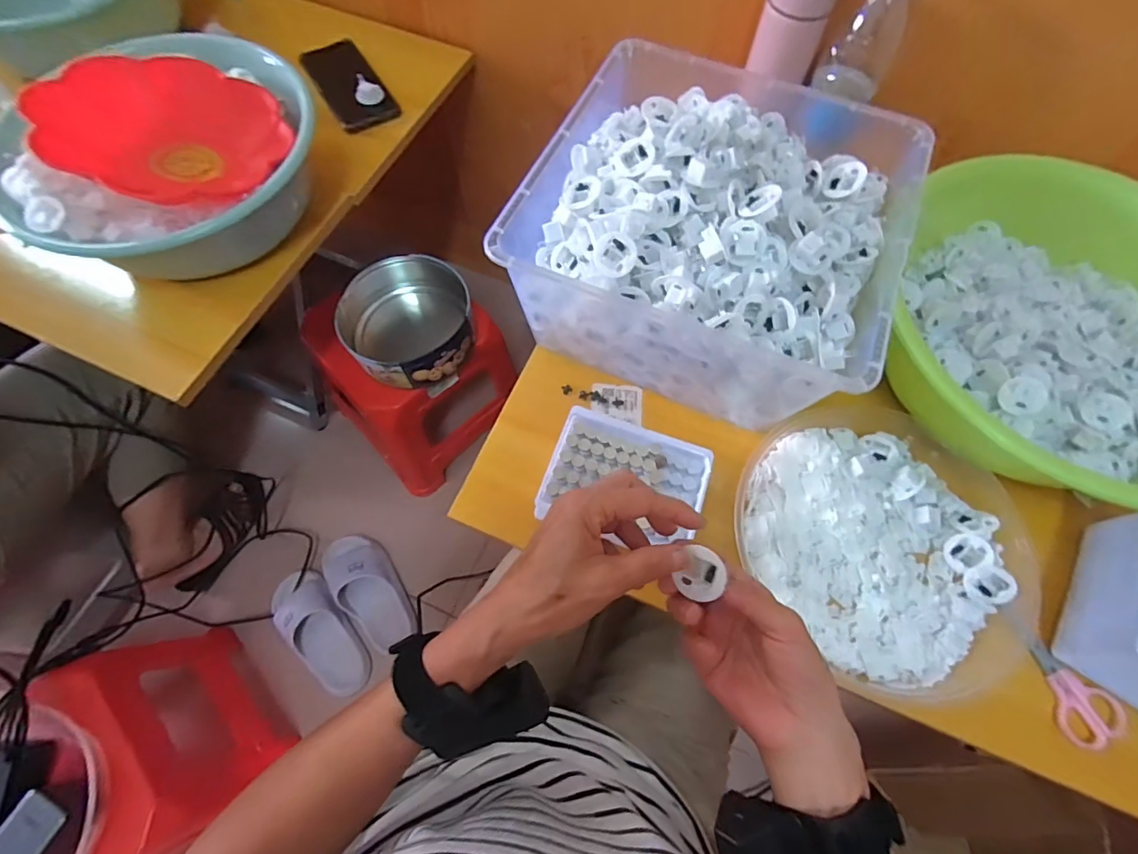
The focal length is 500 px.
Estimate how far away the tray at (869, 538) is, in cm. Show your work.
Edges: (739, 557), (1035, 557)
Physical size ~ 24.7 cm
Size in the image = 1035 - 739 = 296 px
Distance from the camera = focal length * physical size / size in the image = 500 * 24.7 / 296 = 41.7 cm
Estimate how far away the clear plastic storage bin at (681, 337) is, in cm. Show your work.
Edges: (482, 241), (886, 357)
Physical size ~ 38.6 cm
Size in the image = sqrt((886 - 482)**2 + (357 - 241)**2) = 420 px
Distance from the camera = focal length * physical size / size in the image = 500 * 38.6 / 420 = 46.0 cm
